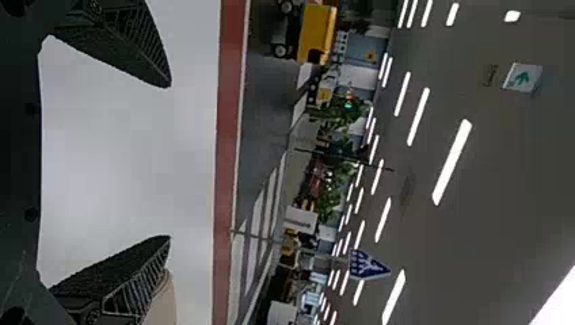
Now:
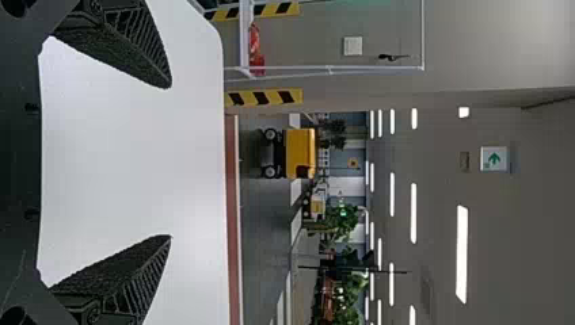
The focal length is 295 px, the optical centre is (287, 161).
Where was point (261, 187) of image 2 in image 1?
[268, 66]
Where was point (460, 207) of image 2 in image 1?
[465, 121]
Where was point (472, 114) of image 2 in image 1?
[521, 20]
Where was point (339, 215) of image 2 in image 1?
[344, 107]
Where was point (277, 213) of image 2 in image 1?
[282, 94]
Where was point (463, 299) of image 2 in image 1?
[436, 202]
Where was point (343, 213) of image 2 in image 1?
[348, 105]
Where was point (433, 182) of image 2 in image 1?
[448, 90]
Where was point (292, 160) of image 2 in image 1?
[305, 42]
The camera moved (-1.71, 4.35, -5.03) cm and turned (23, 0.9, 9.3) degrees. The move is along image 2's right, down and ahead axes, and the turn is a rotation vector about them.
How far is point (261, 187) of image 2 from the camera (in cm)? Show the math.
Same point in image 1: (268, 66)
Lens distortion: small
With the camera's turn undone = (268, 66) rotated by (-23, -0.9, -9.3) degrees = (259, 192)
Shift in y = 192 - 187 = 5 px, too small to triangulate
Depth by eye ≈ 409.1 cm
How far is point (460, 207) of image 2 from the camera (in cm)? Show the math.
Same point in image 1: (465, 121)
Lens distortion: small
With the camera's turn undone = (465, 121) rotated by (-23, -0.9, -9.3) degrees = (461, 212)
Shift in y = 212 - 207 = 5 px, too small to triangulate
Depth by eye ≈ 396.1 cm
